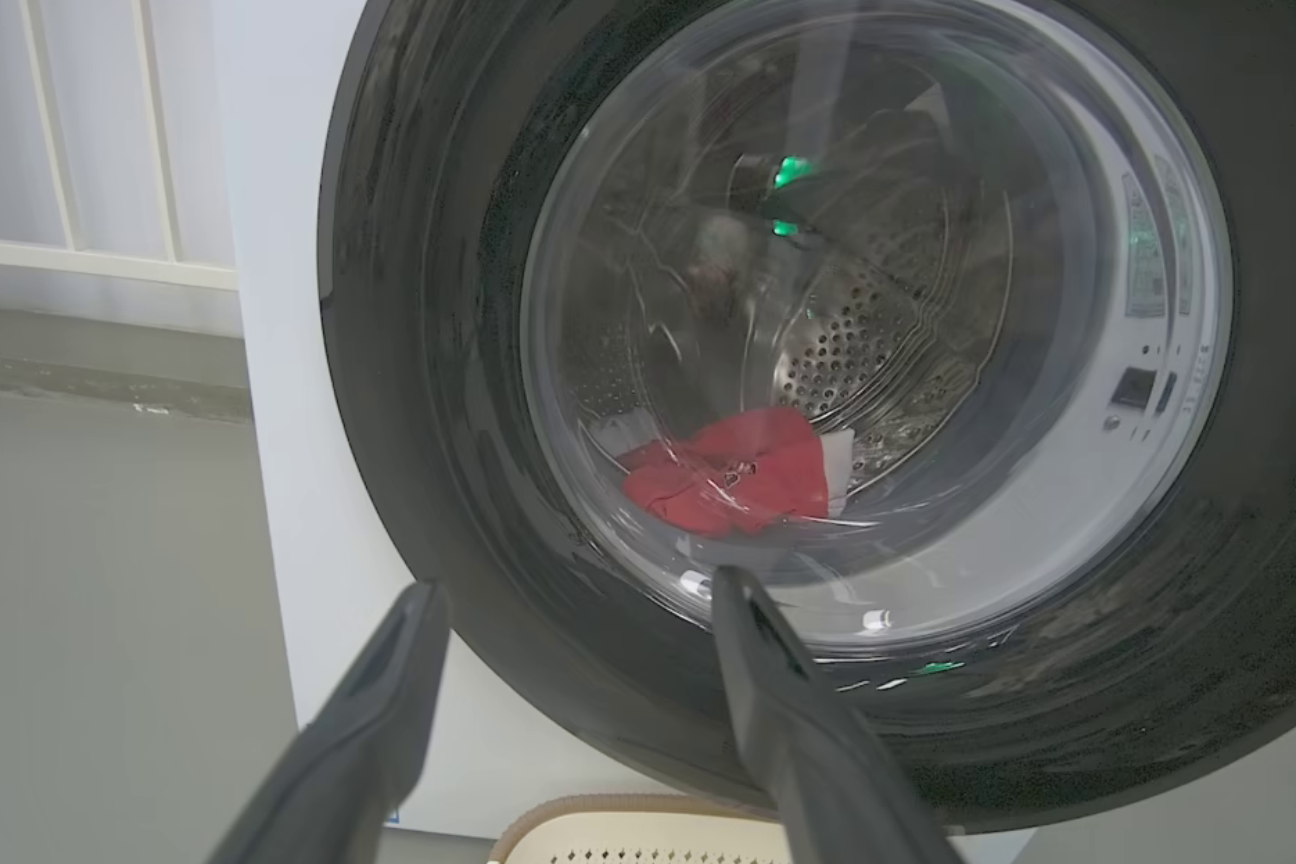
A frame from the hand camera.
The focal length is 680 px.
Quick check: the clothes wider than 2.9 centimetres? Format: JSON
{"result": true}
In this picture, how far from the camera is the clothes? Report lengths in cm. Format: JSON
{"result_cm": 42.5}
